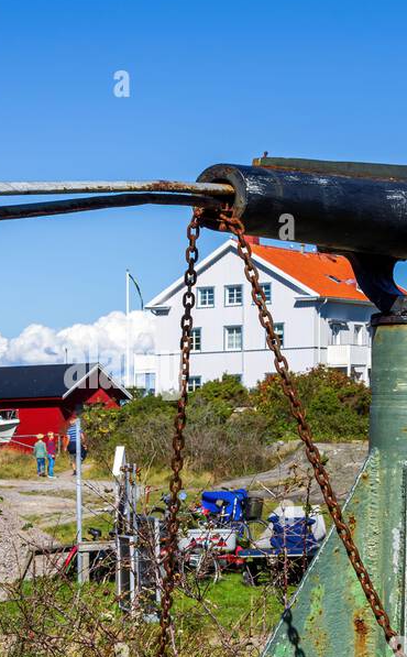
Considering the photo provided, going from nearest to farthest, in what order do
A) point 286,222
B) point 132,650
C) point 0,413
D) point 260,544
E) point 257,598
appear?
point 286,222 → point 132,650 → point 257,598 → point 260,544 → point 0,413

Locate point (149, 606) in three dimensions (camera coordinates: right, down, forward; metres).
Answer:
(-0.33, 1.68, 7.04)

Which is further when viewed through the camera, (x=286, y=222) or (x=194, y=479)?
(x=194, y=479)

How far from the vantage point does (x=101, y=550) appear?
12.0 meters

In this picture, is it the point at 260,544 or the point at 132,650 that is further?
the point at 260,544

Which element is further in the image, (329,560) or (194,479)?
(194,479)

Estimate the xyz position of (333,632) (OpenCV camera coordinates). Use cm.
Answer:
(30, 69, 267)

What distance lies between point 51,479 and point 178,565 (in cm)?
2326

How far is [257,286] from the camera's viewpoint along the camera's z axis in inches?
103

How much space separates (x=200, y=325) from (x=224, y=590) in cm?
3178

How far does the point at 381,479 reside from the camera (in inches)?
109

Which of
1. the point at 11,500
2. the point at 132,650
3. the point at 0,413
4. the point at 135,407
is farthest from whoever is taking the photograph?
the point at 0,413

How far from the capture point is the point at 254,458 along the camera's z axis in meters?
26.1

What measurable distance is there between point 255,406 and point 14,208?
31.3 meters

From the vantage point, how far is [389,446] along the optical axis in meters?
2.78

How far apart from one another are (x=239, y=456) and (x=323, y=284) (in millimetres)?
16128

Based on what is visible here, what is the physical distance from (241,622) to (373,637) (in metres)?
2.83

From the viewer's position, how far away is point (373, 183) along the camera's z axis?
2738 mm

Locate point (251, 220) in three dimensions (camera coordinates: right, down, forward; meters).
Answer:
(0.10, -0.23, 2.62)

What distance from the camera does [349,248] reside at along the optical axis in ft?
9.09

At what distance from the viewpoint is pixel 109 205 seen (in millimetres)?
2523

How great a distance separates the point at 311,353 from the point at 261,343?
329cm

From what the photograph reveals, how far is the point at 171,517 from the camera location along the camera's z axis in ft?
11.1
